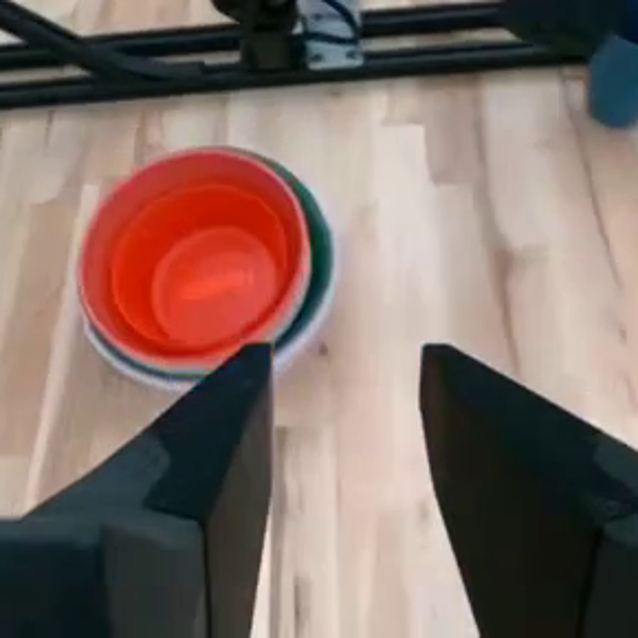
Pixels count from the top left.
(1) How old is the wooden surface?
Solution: I can't tell the age of the wooden surface from the photo.
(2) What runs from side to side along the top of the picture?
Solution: black rails
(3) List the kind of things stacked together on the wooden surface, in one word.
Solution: Bowls
(4) the orange-red bowl located at (210, 276), width
Answer in millimeters.
Solution: Around 151 mm.
